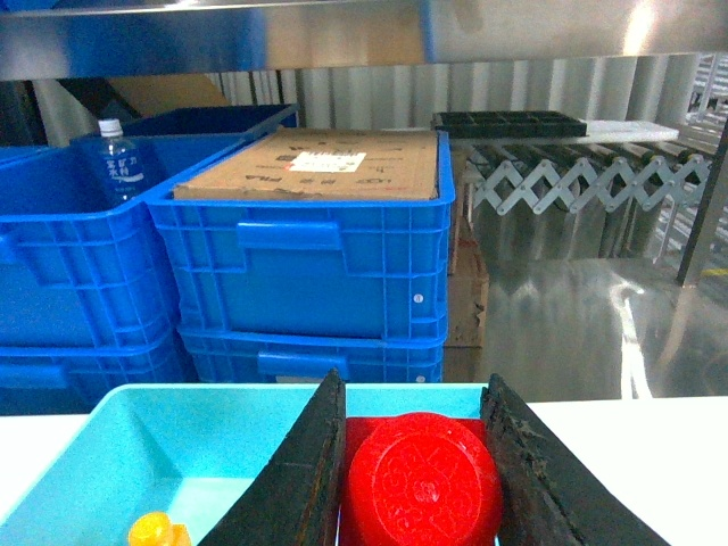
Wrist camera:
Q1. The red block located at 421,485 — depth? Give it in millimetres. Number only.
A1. 75

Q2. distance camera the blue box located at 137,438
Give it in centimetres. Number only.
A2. 37.8

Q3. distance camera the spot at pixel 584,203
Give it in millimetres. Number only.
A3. 1339

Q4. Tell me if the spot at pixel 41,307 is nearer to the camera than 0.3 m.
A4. Nope

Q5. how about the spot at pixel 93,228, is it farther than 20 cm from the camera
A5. Yep

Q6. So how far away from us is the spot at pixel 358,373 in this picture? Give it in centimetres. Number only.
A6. 52.3

